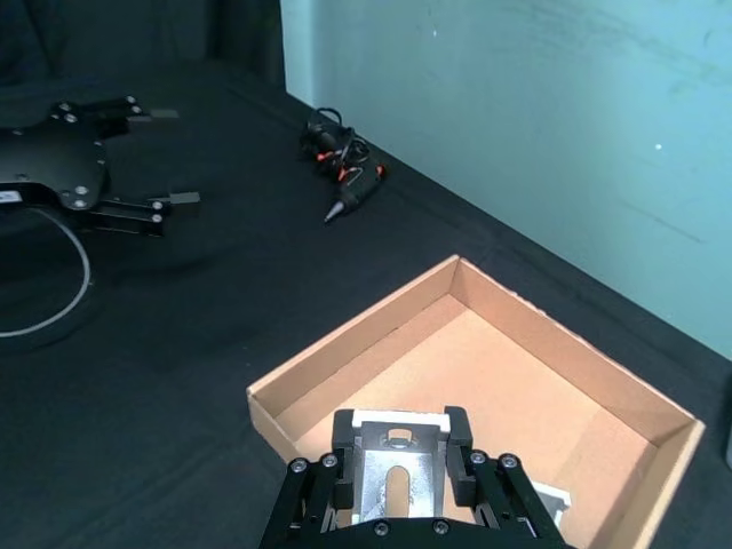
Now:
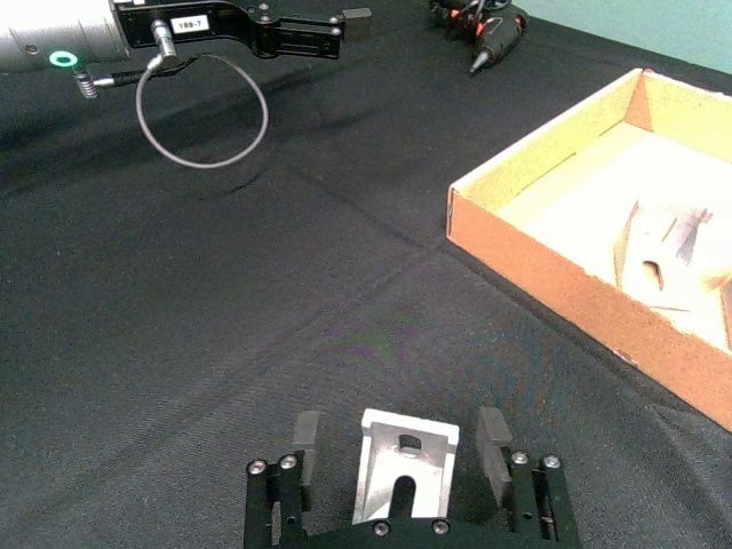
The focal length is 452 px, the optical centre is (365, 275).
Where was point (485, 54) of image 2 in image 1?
[341, 204]
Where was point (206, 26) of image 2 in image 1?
[18, 199]
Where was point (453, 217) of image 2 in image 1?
[251, 413]
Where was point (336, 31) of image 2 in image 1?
[157, 218]
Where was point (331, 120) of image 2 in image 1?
[174, 263]
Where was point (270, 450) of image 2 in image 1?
out of view
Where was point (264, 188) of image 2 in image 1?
[80, 345]
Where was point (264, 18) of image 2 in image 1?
[79, 204]
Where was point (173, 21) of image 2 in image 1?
out of view
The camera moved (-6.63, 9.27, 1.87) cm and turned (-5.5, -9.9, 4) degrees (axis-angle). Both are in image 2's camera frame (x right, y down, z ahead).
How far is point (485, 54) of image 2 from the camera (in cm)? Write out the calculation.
Same point in image 1: (341, 204)
Lens distortion: small
With the camera's turn undone = (341, 204) rotated by (5.5, 9.9, -4) degrees = (413, 157)
Shift in y = 157 - 54 = 103 px
Pixels from centre = 157 - 275 = -118 px
Depth = (focal length * move down - pixels from centre * move ahead) / shift = (452 * 9.27 - (-118) * 1.87) / 103 = (4190.04 - (-220.66)) / 103 = 4410.7 / 103 = 42.8 cm
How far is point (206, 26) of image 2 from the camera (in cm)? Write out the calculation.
Same point in image 1: (18, 199)
Lens distortion: small
With the camera's turn undone = (18, 199) rotated by (5.5, 9.9, -4) degrees = (119, 184)
Shift in y = 184 - 26 = 158 px
Pixels from centre = 184 - 275 = -91 px
Depth = (focal length * move down - pixels from centre * move ahead) / shift = (452 * 9.27 - (-91) * 1.87) / 158 = (4190.04 - (-170.17)) / 158 = 4360.21 / 158 = 27.6 cm
